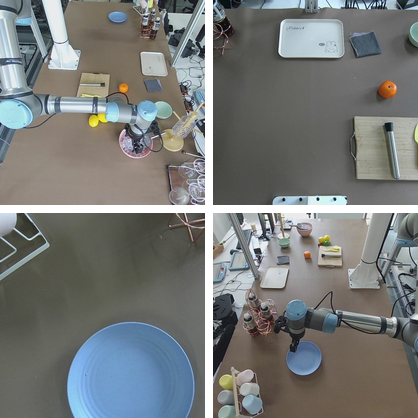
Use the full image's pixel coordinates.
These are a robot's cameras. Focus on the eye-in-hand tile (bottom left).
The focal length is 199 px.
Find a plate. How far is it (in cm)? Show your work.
Pixel: (131, 371)
Edge pixels: (69, 370), (192, 370)
Span in the image = 192 - 69 = 123 px
Physical span ≈ 21.9 cm
Distance from the camera = focal length * physical span / span in the image = 199 * 21.9 / 123 = 35.4 cm
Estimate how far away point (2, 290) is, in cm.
38.9
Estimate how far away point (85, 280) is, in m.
0.40
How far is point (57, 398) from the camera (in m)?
0.37
